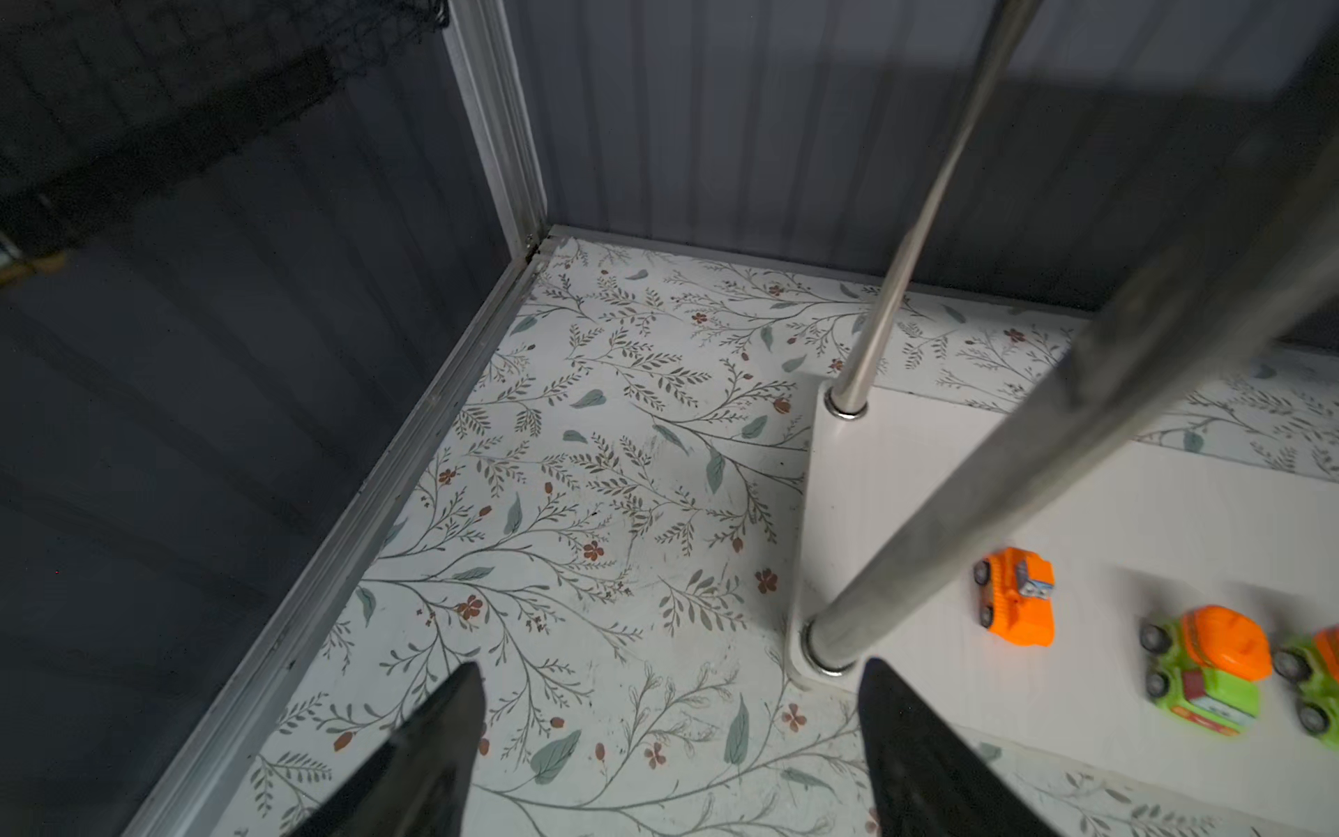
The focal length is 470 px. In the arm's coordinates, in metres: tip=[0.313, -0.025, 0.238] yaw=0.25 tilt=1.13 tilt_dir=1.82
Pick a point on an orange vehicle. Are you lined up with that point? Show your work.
Orange vehicle: pixel (1015, 579)
Where the gripper would land if lowered straight down: (668, 773)
Error right in the picture ≈ 0.183 m
Error up in the picture ≈ 0.070 m
Picture right, in the arm's axes = (cos(yaw), sin(yaw)) = (cos(0.25), sin(0.25)) = (0.969, 0.247)
Picture up, in the arm's axes = (-sin(yaw), cos(yaw)) = (-0.247, 0.969)
Move = error right × picture right + error up × picture up = 0.183 × (0.969, 0.247) + 0.070 × (-0.247, 0.969) = (0.160, 0.113) m
Goal = tip + move = (0.313, -0.025) + (0.160, 0.113) = (0.473, 0.088) m
Distance to move = √(0.160² + 0.113²) = 0.196 m
Lined up (within 0.02 m)? 0.196 ≥ 0.02, so no
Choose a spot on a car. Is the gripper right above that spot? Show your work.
Car: pixel (1211, 649)
Where the gripper would land if lowered straight down: (668, 773)
Error right in the picture ≈ 0.256 m
Error up in the picture ≈ 0.036 m
Picture right, in the arm's axes = (cos(yaw), sin(yaw)) = (cos(0.25), sin(0.25)) = (0.969, 0.247)
Picture up, in the arm's axes = (-sin(yaw), cos(yaw)) = (-0.247, 0.969)
Move = error right × picture right + error up × picture up = 0.256 × (0.969, 0.247) + 0.036 × (-0.247, 0.969) = (0.239, 0.098) m
Goal = tip + move = (0.313, -0.025) + (0.239, 0.098) = (0.552, 0.073) m
Distance to move = √(0.239² + 0.098²) = 0.258 m
Lined up (within 0.02 m)? 0.258 ≥ 0.02, so no
